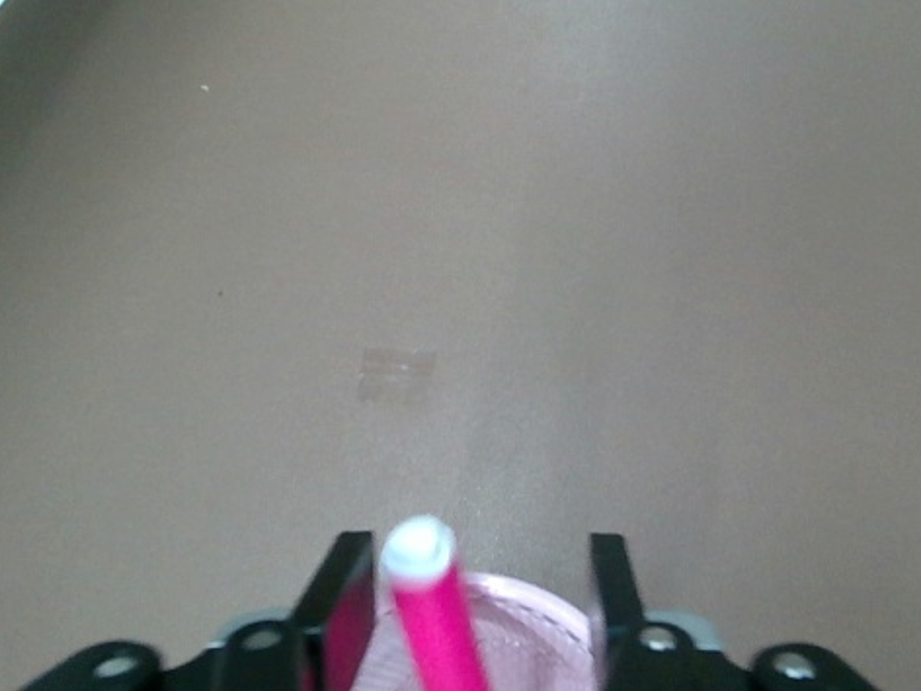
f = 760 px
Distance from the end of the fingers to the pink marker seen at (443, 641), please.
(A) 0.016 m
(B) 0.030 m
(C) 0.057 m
A
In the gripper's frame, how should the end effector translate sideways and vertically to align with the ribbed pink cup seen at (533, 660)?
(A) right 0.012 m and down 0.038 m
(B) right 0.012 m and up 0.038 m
A
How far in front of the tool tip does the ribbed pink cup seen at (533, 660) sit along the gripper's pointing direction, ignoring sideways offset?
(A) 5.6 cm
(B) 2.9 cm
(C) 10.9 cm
B
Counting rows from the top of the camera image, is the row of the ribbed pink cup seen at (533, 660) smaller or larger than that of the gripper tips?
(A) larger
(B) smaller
A
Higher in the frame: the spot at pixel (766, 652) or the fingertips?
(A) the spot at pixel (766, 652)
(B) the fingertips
B
